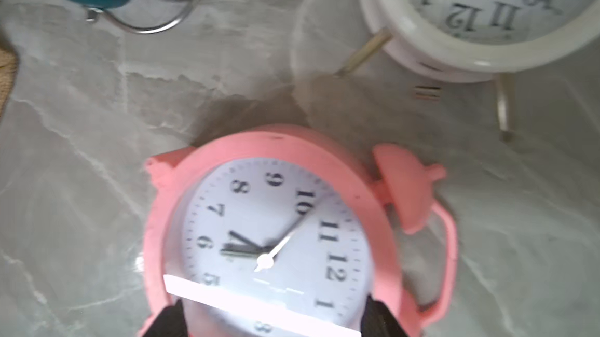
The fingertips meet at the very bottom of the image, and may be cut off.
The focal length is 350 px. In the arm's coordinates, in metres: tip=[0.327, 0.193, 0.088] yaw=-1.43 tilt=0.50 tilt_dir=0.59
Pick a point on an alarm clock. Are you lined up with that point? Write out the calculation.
Alarm clock: pixel (268, 243)
Spot straight below the gripper: (293, 259)
Error right in the picture ≈ -0.010 m
Error up in the picture ≈ 0.005 m
Picture right, in the arm's axes = (cos(yaw), sin(yaw)) = (cos(-1.43), sin(-1.43)) = (0.140, -0.990)
Picture up, in the arm's axes = (-sin(yaw), cos(yaw)) = (0.990, 0.140)
Move = error right × picture right + error up × picture up = -0.010 × (0.140, -0.990) + 0.005 × (0.990, 0.140) = (0.004, 0.011) m
Goal = tip + move = (0.327, 0.193) + (0.004, 0.011) = (0.331, 0.204) m
Length of the move = √(0.004² + 0.011²) = 0.012 m
Lined up (within 0.02 m)? 0.012 < 0.02, so yes
